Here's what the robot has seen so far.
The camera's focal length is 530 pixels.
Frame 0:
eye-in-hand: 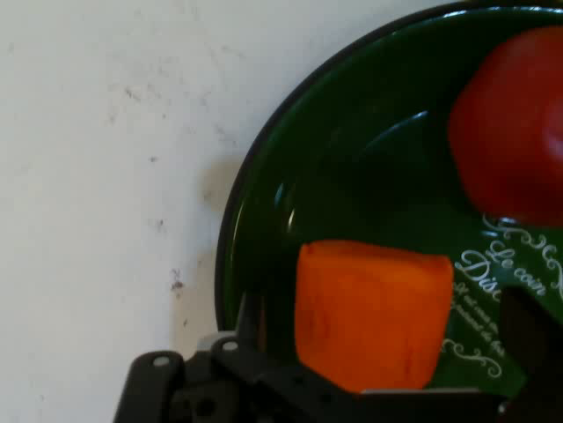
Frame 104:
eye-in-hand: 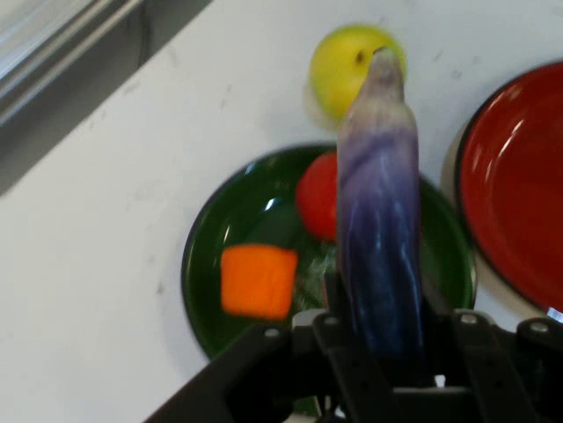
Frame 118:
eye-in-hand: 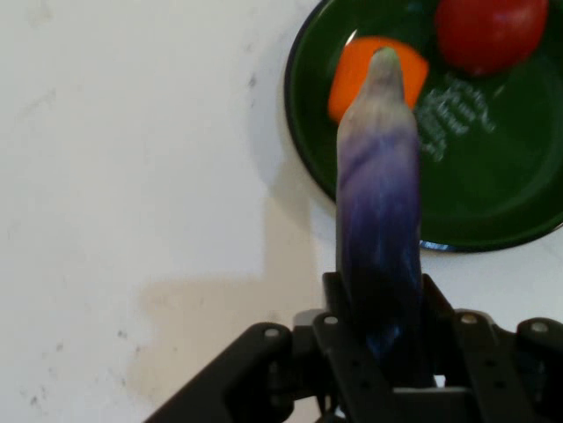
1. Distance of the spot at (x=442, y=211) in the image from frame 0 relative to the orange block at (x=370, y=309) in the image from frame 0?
That's roughly 3.0 inches.
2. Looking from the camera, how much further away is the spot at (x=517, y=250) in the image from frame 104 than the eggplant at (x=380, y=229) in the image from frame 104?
About 10.7 inches further away.
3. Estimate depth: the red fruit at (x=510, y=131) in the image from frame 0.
That's 7.3 inches.
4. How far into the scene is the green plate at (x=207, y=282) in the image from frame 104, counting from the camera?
Close to 17.1 inches.
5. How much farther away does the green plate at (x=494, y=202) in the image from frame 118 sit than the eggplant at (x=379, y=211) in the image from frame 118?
It's 8.6 inches farther away.
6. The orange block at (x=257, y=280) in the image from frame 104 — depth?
Around 15.1 inches.
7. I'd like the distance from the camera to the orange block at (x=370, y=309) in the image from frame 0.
It's 7.2 inches away.
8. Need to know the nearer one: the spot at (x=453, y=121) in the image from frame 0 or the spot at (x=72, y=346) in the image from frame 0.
That would be the spot at (x=453, y=121) in the image from frame 0.
